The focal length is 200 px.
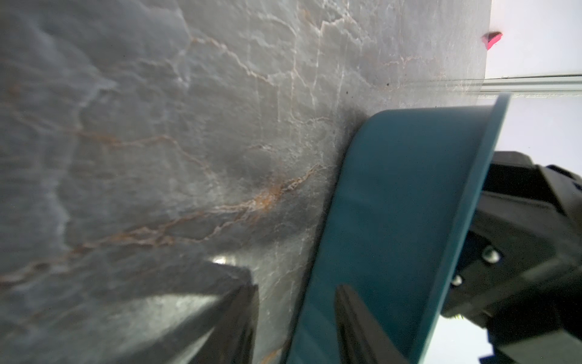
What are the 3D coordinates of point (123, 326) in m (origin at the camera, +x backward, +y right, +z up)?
(-0.063, -0.053, -0.042)

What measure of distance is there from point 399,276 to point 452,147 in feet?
0.17

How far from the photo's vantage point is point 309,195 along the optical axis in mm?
115

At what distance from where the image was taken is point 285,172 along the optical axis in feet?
0.32

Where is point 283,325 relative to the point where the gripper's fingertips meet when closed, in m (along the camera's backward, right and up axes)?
(-0.033, -0.006, -0.035)

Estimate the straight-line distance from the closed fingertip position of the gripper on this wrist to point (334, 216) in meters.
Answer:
0.05

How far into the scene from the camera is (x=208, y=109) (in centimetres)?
6.5

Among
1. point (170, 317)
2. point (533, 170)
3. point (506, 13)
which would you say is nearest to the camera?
point (170, 317)

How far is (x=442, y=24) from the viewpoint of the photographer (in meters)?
0.20

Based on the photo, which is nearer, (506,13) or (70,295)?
(70,295)

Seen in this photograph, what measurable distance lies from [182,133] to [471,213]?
9.8 centimetres

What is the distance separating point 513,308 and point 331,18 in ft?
0.46

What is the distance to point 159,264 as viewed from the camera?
0.07 metres

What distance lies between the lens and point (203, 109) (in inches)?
2.54

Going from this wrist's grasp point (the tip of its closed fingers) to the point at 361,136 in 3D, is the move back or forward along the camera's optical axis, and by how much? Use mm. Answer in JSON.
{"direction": "forward", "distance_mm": 24}

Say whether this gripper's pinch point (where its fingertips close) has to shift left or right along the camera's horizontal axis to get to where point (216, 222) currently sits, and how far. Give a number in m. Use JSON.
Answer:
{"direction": "left", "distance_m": 0.029}

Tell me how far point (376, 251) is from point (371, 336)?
0.119 ft

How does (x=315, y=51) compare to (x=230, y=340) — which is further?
(x=315, y=51)

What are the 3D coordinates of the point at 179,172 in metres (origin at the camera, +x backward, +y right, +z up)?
(-0.064, -0.036, 0.002)

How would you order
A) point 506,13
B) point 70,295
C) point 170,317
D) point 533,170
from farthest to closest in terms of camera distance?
point 506,13 > point 533,170 > point 170,317 > point 70,295

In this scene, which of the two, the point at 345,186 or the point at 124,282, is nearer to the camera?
the point at 124,282

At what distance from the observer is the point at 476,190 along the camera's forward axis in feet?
0.23

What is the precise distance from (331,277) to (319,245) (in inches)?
0.99

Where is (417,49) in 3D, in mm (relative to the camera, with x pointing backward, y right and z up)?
(-175, 107, 104)

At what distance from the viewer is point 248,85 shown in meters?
0.07

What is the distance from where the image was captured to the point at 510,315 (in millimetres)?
85

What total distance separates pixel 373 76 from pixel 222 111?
10.8 cm
